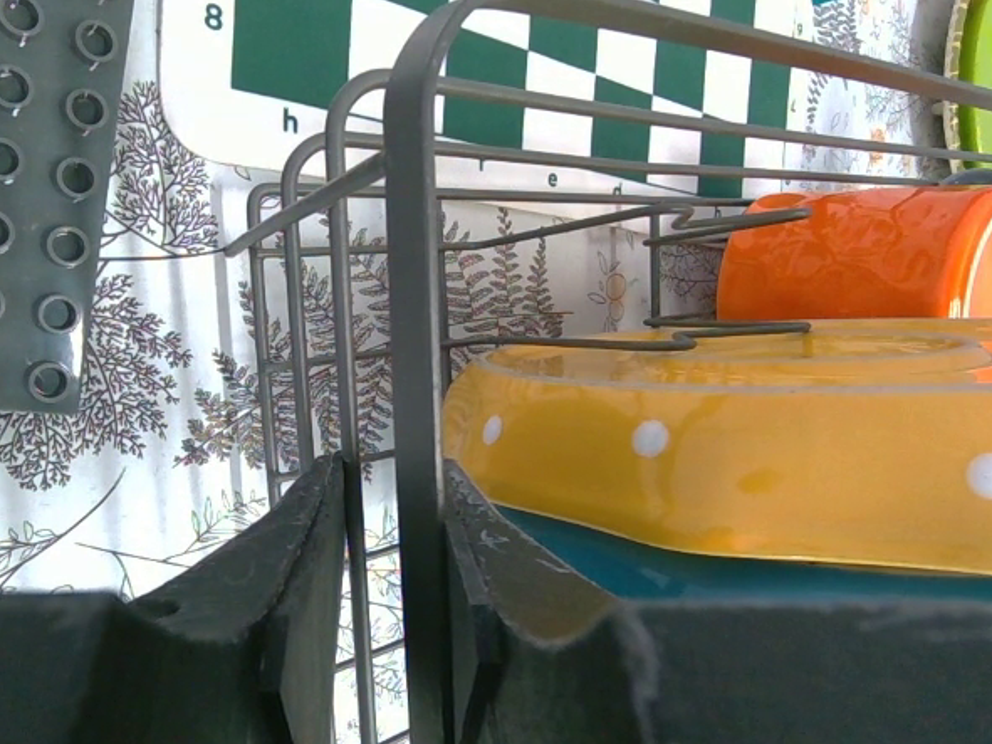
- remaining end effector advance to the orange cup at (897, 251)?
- approx. 0.118 m
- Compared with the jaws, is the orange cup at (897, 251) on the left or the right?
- right
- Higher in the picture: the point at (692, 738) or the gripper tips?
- the gripper tips
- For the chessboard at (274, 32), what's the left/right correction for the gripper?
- left 0.033 m
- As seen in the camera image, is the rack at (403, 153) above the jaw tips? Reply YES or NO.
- YES
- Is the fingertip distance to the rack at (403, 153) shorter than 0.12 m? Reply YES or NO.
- YES
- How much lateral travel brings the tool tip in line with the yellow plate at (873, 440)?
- right 0.075 m
